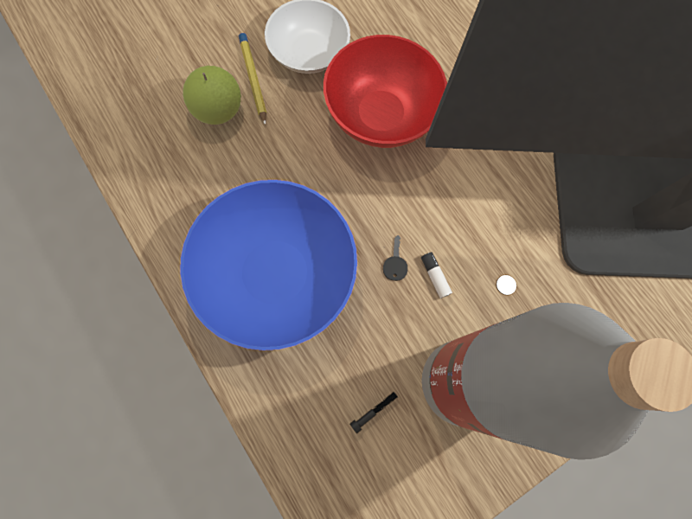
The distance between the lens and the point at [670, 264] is 0.533m.
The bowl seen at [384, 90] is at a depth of 0.584m.
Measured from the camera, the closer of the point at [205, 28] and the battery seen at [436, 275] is the battery seen at [436, 275].
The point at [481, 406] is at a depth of 0.315m.
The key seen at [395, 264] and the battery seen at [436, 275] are 0.046m apart.
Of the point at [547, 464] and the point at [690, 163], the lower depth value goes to the point at [547, 464].
